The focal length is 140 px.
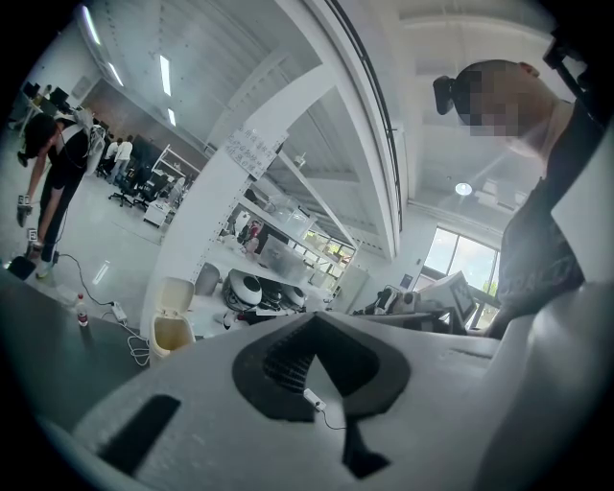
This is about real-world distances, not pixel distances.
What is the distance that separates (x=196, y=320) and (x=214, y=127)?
3.900m

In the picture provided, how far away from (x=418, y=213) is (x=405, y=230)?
90.5 centimetres

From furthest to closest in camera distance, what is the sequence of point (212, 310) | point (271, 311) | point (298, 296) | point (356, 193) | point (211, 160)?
point (356, 193), point (298, 296), point (271, 311), point (212, 310), point (211, 160)

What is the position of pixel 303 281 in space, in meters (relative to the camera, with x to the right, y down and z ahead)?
(-0.072, 0.429, 1.539)

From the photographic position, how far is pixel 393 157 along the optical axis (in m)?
2.479

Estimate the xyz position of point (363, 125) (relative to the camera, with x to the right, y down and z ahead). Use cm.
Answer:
(55.7, -123.6, 124.1)

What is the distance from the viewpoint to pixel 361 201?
2.751 m

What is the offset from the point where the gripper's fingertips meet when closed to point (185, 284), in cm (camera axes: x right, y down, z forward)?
(-62.4, 15.7, 46.5)

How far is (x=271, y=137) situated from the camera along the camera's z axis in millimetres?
755

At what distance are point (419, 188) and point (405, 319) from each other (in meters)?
5.926

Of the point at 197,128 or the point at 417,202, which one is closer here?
the point at 197,128

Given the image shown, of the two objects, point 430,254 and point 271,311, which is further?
point 430,254

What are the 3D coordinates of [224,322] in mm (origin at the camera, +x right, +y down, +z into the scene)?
(-701, 666, 1006)

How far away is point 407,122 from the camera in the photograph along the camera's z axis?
2542 millimetres

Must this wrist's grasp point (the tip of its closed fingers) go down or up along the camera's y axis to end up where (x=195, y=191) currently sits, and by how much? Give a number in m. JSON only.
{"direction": "up", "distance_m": 0.306}

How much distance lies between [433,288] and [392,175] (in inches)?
92.65

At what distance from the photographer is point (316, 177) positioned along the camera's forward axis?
269.8 centimetres

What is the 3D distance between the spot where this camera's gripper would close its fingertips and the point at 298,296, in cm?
173.4

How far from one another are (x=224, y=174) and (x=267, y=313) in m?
1.244

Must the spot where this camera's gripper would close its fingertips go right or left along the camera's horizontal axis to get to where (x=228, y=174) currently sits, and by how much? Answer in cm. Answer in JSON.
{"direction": "left", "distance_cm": 44.5}

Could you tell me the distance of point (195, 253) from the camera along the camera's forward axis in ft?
2.269

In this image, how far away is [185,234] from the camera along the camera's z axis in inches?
24.50

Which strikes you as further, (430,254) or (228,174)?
(430,254)

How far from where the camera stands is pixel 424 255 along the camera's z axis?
411.5 cm

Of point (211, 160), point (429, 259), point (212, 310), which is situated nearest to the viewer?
point (211, 160)

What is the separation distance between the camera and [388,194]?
220.6 centimetres

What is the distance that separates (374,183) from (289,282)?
1.669 meters
